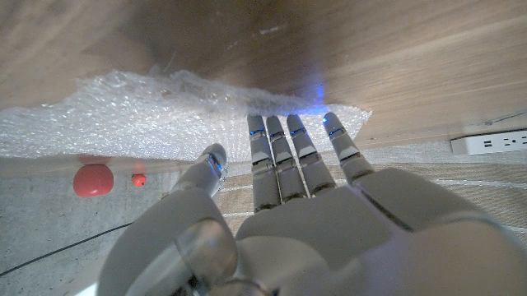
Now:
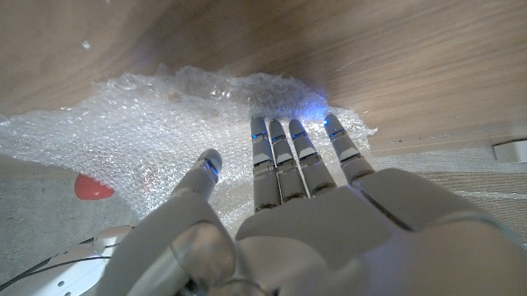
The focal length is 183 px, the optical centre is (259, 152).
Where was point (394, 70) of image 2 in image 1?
[352, 99]
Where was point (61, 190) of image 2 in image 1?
[50, 187]
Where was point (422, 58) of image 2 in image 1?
[369, 94]
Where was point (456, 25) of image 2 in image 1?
[384, 80]
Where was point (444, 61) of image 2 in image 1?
[383, 95]
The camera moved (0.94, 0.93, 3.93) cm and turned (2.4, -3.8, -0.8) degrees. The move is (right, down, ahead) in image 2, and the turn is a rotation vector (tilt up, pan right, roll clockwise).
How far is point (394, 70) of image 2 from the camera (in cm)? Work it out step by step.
In image 1: (352, 99)
Lens distortion: small, but non-square pixels can throw off triangulation
Estimated depth ≈ 9.5 cm
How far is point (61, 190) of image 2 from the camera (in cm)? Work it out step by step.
In image 1: (50, 187)
Lens distortion: small
Without the rotation = (50, 187) rotated by (-2.4, 3.8, 0.8) degrees = (74, 190)
Shift in x = 74 - 61 = 13 px
Pixels from centre = 74 - 259 = -185 px
Depth = (focal length * move right - pixels from centre * move ahead) / shift = (183 * 0.94 - (-185) * 3.93) / 13 = (172.02 - (-727.05)) / 13 = 899.07 / 13 = 69.2 cm
